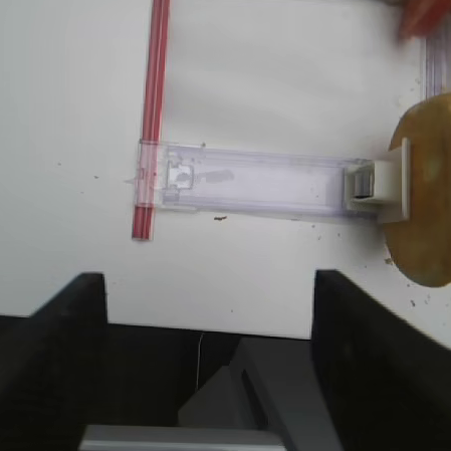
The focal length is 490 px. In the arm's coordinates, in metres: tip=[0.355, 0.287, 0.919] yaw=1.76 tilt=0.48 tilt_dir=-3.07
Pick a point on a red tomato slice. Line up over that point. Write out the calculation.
Red tomato slice: pixel (430, 2)
Spot straight below the gripper: (190, 271)
Gap right in the picture ~ 0.124 m
Gap up in the picture ~ 0.139 m
Picture right, in the arm's axes = (cos(yaw), sin(yaw)) = (cos(1.76), sin(1.76)) = (-0.188, 0.982)
Picture up, in the arm's axes = (-sin(yaw), cos(yaw)) = (-0.982, -0.188)
Move = gap right * picture right + gap up * picture up = 0.124 * (-0.188, 0.982) + 0.139 * (-0.982, -0.188) = (-0.160, 0.096) m
New position = tip + move = (0.355, 0.287) + (-0.160, 0.096) = (0.195, 0.383) m
Length of the move = sqrt((-0.160)**2 + 0.096**2) = 0.187 m
Lined up already (within 0.02 m)? 0.187 >= 0.02, so no
